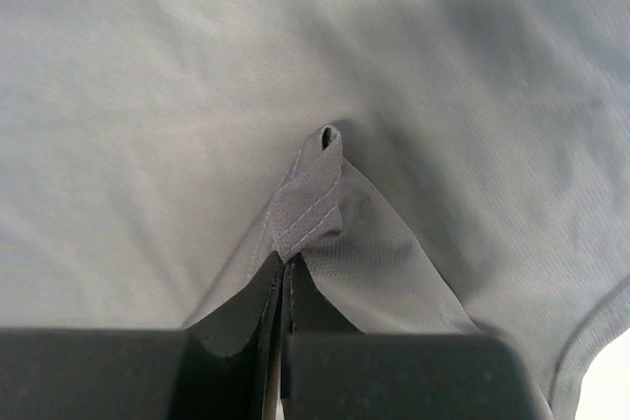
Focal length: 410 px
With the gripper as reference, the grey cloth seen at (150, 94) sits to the left.
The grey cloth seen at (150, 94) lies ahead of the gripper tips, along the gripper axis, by fifty-three millimetres.
